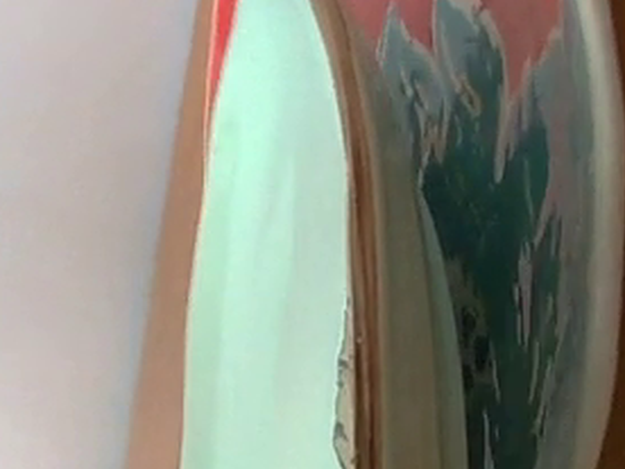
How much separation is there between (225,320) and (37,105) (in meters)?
0.306

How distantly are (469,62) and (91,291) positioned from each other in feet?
1.595

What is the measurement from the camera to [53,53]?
45.8 centimetres

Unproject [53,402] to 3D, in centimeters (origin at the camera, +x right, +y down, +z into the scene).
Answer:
(-20.7, 13.5, 72.1)

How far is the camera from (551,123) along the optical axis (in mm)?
141

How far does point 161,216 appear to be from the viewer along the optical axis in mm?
570

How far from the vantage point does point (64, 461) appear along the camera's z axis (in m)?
0.804

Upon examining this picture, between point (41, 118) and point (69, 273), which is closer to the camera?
point (41, 118)

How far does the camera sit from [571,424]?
11.4 centimetres

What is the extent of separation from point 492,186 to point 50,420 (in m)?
0.649

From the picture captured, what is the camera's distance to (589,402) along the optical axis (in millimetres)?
111

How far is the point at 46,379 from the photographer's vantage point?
2.267ft

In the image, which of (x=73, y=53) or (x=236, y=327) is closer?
(x=236, y=327)

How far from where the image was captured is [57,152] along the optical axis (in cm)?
51.0

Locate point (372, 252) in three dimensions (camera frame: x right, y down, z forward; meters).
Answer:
(0.006, 0.002, 0.094)

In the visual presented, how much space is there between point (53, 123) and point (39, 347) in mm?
224

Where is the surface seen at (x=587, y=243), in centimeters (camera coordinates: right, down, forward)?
(3.5, 0.1, 11.0)

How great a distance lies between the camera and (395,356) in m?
0.091

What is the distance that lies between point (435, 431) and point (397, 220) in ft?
0.076

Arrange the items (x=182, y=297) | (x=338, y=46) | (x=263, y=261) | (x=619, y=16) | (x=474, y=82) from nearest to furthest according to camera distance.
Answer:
(x=338, y=46), (x=619, y=16), (x=474, y=82), (x=263, y=261), (x=182, y=297)

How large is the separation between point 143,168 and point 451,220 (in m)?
0.380

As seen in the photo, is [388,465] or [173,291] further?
[173,291]

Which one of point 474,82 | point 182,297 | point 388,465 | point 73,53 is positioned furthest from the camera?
point 182,297
